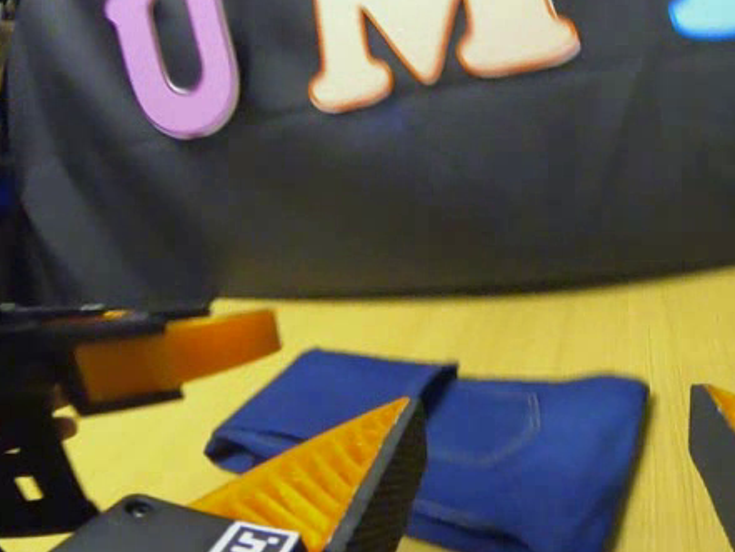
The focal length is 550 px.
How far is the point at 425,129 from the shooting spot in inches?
26.67

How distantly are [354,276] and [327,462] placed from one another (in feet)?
2.431

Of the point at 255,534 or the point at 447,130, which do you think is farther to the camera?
the point at 447,130

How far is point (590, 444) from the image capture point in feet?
1.320

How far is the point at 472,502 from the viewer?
0.392m

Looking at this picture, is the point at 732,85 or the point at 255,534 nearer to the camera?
the point at 255,534

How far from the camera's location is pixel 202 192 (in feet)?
2.917

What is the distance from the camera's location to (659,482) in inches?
14.43

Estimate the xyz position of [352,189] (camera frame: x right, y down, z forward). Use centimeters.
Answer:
(-2.4, -14.0, 77.1)

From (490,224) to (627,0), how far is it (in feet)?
1.268

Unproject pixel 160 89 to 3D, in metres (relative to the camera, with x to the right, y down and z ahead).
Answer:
(-0.364, -0.313, 0.789)

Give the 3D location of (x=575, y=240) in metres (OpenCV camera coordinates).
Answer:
(0.285, -0.051, 0.691)

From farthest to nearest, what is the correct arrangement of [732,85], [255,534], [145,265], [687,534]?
[145,265] → [732,85] → [687,534] → [255,534]

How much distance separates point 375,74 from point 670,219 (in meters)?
0.458

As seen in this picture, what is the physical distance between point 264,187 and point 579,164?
19.02 inches

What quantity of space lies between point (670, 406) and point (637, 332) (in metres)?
0.156

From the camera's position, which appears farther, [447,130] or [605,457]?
[447,130]

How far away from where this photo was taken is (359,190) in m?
0.769

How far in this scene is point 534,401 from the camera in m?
0.486

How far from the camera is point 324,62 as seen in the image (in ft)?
2.202

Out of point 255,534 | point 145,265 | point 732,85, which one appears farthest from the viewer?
point 145,265

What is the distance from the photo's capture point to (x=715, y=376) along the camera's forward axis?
45.2cm

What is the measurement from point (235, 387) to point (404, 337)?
0.866ft
